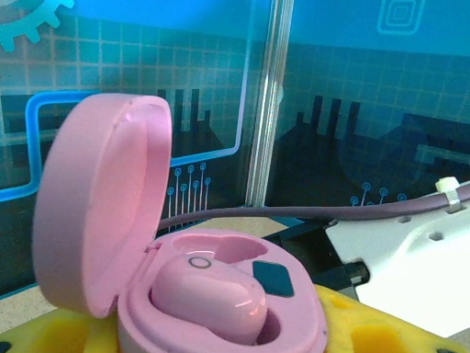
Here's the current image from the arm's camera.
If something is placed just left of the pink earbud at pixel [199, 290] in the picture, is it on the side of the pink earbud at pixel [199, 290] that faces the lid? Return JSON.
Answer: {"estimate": "yes"}
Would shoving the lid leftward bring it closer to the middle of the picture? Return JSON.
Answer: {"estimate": "no"}
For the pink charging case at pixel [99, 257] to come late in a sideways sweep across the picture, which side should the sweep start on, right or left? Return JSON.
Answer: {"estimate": "right"}
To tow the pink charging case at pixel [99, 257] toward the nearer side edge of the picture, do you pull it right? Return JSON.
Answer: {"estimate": "no"}
